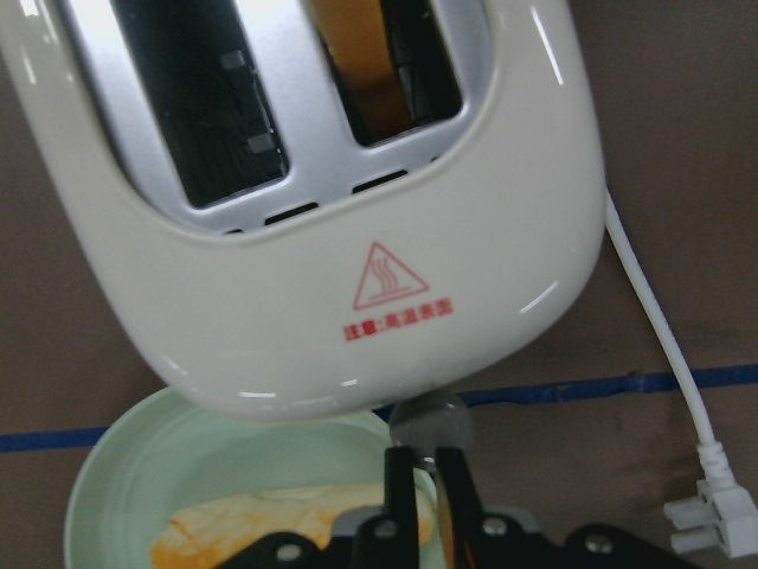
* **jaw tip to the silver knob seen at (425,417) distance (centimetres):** 2
